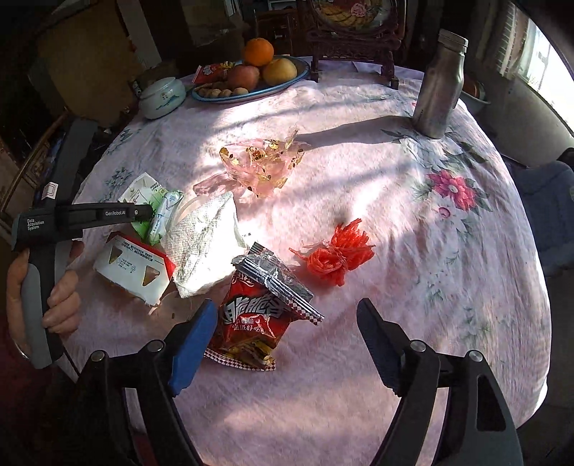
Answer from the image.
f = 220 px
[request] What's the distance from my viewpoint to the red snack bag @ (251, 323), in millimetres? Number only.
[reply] 154
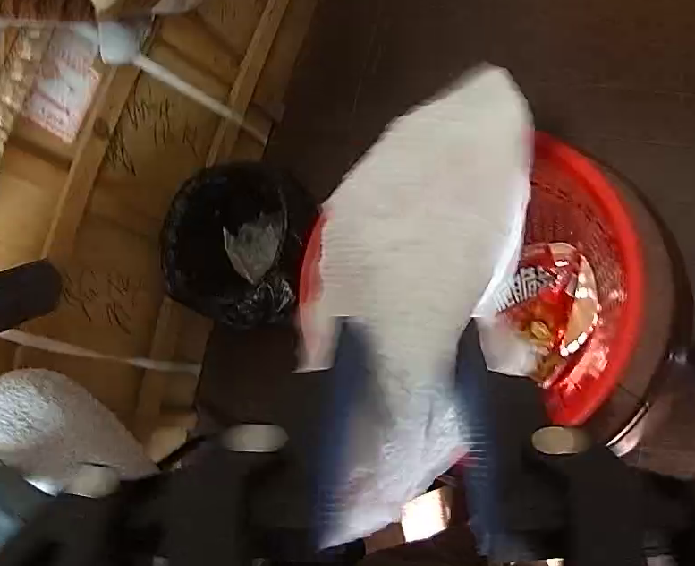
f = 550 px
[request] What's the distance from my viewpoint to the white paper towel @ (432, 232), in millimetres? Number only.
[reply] 117
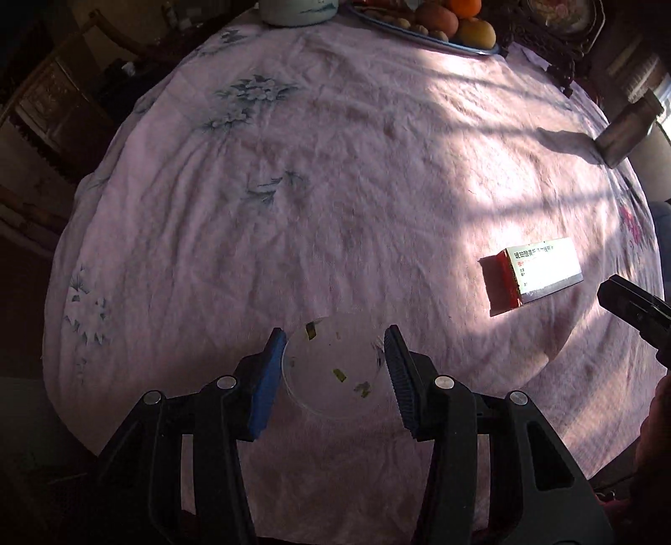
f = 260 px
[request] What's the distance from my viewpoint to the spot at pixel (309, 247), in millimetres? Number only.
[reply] 169
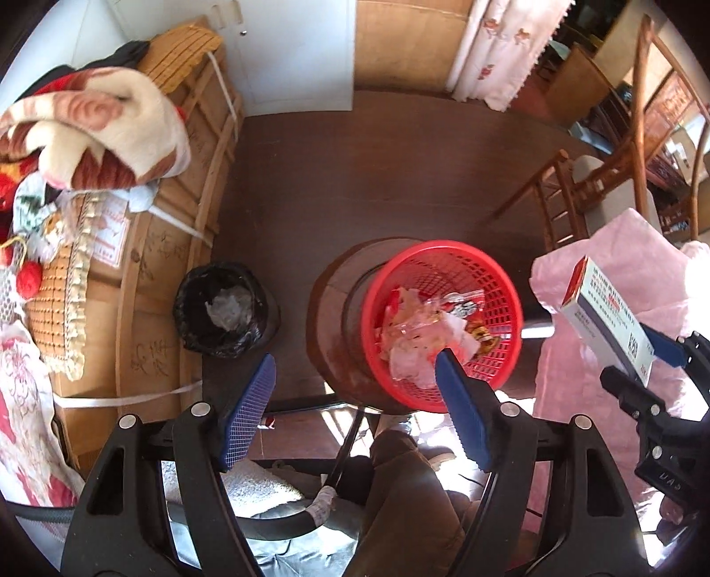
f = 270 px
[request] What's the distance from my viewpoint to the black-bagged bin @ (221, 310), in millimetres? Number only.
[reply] 714
